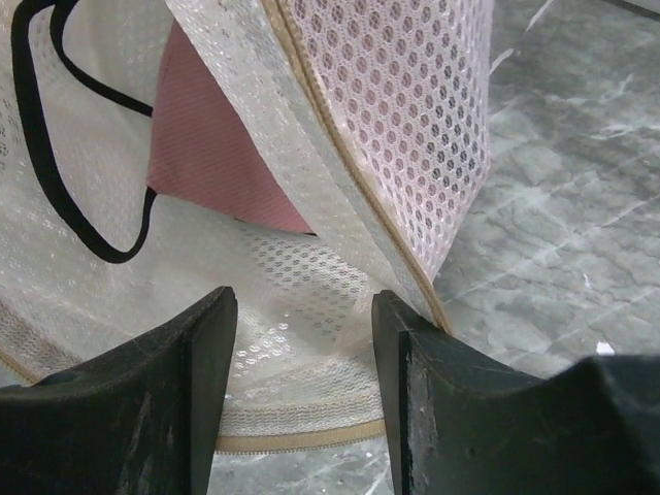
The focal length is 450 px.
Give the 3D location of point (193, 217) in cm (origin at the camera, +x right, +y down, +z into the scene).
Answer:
(-7.2, -1.6, 23.4)

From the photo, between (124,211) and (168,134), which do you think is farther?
(124,211)

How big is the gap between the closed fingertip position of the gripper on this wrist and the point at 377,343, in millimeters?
33

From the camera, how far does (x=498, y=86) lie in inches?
8.72

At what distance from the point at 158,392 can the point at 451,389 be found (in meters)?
0.049

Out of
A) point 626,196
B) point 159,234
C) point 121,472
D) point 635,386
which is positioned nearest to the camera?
point 635,386

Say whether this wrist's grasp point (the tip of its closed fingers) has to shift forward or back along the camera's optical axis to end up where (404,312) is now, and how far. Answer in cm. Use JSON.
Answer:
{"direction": "back", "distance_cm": 3.2}

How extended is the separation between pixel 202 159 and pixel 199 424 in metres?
0.135

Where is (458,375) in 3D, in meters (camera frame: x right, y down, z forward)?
(0.021, 0.021, 0.075)

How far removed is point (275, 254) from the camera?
0.223 meters

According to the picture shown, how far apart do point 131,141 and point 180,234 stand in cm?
6.1

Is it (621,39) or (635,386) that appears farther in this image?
(621,39)

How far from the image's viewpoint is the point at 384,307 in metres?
0.123

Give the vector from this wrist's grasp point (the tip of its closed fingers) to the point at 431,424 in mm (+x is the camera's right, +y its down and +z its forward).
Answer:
(24, 8, -83)

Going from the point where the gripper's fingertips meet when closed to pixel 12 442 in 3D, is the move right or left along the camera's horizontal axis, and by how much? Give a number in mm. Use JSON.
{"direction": "left", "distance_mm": 24}

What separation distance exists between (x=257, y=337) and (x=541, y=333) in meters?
0.130

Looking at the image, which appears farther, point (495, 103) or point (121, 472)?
point (495, 103)

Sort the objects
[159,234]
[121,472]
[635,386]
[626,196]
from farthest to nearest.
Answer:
[159,234]
[626,196]
[121,472]
[635,386]

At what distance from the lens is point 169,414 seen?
0.268 ft

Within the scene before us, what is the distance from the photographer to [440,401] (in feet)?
0.206

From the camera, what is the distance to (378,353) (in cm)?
12.3

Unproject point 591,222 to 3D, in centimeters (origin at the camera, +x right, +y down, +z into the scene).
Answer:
(11.8, -1.1, 20.3)

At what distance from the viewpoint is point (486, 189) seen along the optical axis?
0.698 ft

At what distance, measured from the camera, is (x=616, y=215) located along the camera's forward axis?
202mm

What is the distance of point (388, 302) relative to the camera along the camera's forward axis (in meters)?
0.125

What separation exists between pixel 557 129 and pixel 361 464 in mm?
179
